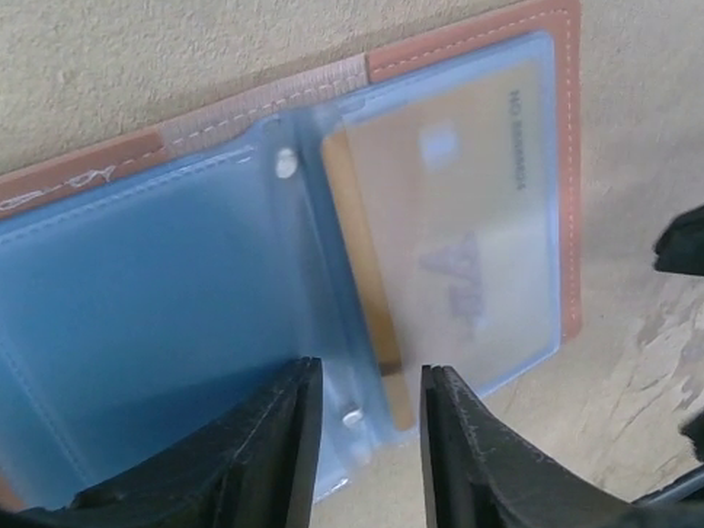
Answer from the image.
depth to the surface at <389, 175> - 14 centimetres.
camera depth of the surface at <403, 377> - 17 centimetres.
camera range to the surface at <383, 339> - 16 centimetres.
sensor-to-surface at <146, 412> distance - 13 centimetres.
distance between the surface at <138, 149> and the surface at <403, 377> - 9 centimetres.
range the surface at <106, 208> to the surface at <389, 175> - 6 centimetres.
